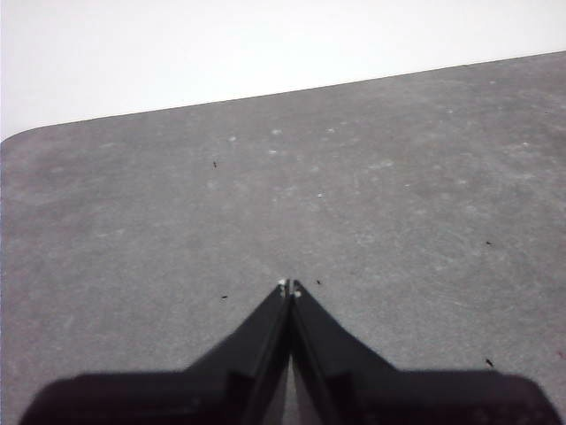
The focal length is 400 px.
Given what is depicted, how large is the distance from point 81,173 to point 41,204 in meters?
0.08

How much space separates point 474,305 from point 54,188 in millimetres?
475

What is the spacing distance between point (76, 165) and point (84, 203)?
12.5 cm

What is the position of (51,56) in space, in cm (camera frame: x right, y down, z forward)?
(-38.2, -25.2, 64.8)

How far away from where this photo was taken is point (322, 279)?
313 millimetres

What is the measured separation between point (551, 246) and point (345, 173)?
0.21 m

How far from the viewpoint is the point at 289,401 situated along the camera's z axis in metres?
0.23

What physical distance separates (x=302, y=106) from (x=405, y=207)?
356 mm

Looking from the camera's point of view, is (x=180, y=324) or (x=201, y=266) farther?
(x=201, y=266)

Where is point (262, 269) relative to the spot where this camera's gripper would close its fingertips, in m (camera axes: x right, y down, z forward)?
(-0.022, 0.019, 0.195)

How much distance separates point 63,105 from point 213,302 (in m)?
0.57

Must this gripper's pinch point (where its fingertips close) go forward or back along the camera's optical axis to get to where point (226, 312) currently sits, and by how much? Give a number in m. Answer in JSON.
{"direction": "forward", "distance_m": 0.159}

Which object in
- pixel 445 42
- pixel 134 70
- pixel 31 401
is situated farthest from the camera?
pixel 445 42

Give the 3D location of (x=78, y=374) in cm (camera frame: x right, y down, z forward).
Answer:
(-13.5, 10.3, 25.8)

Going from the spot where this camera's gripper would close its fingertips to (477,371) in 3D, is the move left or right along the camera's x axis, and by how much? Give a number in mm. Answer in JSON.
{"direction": "right", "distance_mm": 27}

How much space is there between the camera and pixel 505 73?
743mm

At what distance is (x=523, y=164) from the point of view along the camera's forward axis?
443mm

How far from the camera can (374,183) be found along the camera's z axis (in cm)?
43.5

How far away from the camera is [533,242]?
1.078ft

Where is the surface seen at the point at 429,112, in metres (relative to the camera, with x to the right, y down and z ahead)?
(0.210, -0.152, 0.605)

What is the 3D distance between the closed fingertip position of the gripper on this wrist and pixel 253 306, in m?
0.17

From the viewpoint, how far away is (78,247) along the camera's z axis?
0.38 m

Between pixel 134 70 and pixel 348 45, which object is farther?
pixel 348 45

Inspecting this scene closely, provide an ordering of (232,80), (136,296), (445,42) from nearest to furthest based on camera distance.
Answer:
(136,296) < (232,80) < (445,42)

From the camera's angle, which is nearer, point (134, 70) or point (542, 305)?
point (542, 305)

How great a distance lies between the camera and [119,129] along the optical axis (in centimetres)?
65.9

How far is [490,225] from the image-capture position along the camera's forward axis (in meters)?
0.35
